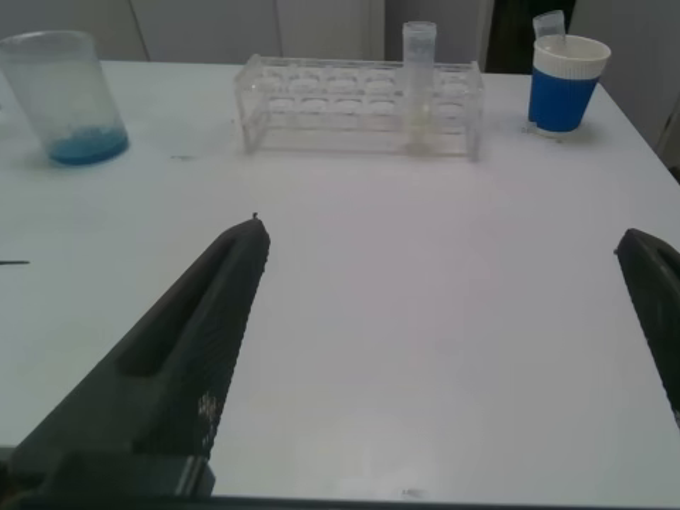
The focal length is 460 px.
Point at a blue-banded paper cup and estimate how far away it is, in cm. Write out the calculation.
Position in the image: (570, 63)
Endpoints: (564, 132), (573, 36)
Size in the image = sqrt((573 - 564)^2 + (132 - 36)^2) = 96 px
True size: about 10.4 cm
Distance from the camera = focal length * true size / size in the image = 460 * 10.4 / 96 = 49.8 cm
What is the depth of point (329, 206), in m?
0.41
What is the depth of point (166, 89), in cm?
58.7
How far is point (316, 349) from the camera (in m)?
0.30
